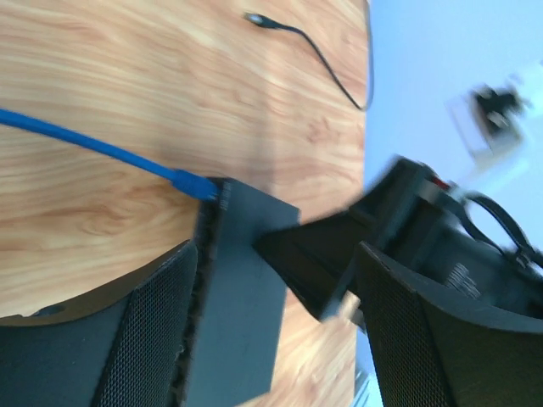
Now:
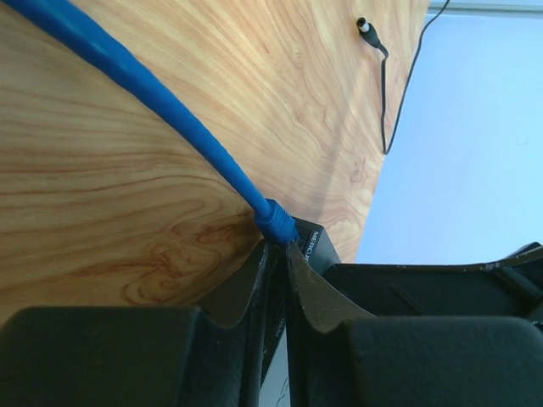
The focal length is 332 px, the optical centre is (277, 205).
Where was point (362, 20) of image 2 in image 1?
[246, 14]
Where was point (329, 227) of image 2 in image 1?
[293, 183]
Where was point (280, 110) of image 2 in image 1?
[176, 103]
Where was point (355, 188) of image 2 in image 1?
[323, 146]
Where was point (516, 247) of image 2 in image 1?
[517, 161]
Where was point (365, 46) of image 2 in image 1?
[268, 30]
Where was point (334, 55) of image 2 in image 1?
[225, 50]
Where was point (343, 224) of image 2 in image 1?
[317, 179]
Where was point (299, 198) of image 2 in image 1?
[233, 162]
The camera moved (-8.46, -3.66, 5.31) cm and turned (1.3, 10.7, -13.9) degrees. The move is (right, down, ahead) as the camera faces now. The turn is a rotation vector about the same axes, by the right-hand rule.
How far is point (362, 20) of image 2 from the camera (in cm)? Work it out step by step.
Same point in image 1: (246, 14)
Lens distortion: small
With the camera's turn undone = (246, 14) rotated by (-1.3, -10.7, 13.9) degrees = (230, 10)
Parallax in x = 230 - 362 = -132 px
Pixels from centre = 230 - 277 = -47 px
Depth = (focal length × move right - pixels from centre × move ahead) / parallax = (332 × (-8.46) - (-47) × 5.31) / (-132) = (-2808.72 - (-249.57)) / (-132) = -2559.15 / (-132) = 19.4 cm
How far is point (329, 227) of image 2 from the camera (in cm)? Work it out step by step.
Same point in image 1: (293, 183)
Lens distortion: small
With the camera's turn undone = (293, 183) rotated by (-1.3, -10.7, 13.9) degrees = (235, 187)
Parallax in x = 235 - 329 = -94 px
Pixels from centre = 235 - 277 = -42 px
Depth = (focal length × move right - pixels from centre × move ahead) / parallax = (332 × (-8.46) - (-42) × 5.31) / (-94) = (-2808.72 - (-223.02)) / (-94) = -2585.7 / (-94) = 27.5 cm
